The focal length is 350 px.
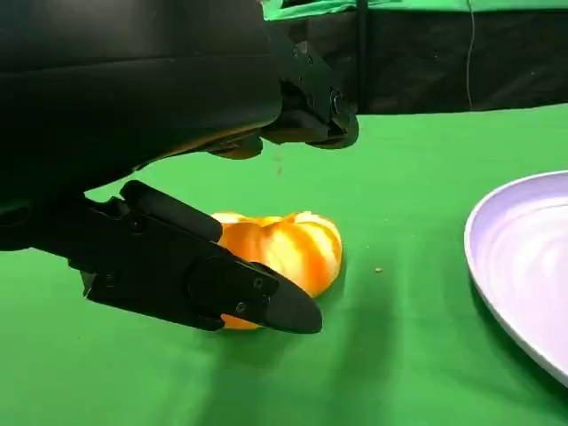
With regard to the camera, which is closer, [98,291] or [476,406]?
[98,291]

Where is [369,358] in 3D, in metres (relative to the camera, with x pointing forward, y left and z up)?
(0.179, -0.042, -0.074)

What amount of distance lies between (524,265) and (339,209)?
13.8cm

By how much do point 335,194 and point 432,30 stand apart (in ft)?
2.042

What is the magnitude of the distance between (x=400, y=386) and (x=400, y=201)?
16.4 centimetres

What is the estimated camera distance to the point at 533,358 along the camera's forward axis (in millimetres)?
150

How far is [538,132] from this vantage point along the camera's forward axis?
361 mm

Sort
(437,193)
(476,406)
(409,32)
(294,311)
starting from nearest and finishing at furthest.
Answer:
(294,311)
(476,406)
(437,193)
(409,32)

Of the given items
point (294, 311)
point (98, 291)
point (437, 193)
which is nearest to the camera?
point (98, 291)

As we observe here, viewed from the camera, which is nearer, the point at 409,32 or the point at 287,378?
the point at 287,378

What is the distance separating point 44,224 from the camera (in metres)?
0.075

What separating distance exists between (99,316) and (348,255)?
0.574ft

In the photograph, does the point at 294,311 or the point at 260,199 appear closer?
the point at 294,311

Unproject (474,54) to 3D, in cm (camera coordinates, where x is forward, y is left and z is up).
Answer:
(74.6, -40.0, 34.6)

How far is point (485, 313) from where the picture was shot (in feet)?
0.625

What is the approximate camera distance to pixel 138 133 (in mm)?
64

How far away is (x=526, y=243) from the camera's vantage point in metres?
0.226

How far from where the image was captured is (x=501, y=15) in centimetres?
69.8

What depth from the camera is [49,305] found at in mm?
252

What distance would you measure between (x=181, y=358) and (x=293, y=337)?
0.211ft

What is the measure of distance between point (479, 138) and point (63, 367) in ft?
1.364

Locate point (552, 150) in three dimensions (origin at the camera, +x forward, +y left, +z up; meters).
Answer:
(0.327, -0.250, 0.061)

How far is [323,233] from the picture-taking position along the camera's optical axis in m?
0.218
